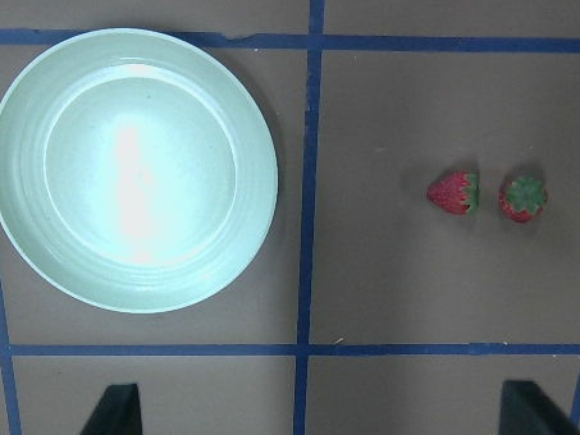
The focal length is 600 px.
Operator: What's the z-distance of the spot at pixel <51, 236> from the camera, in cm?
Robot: The depth is 43.1 cm.
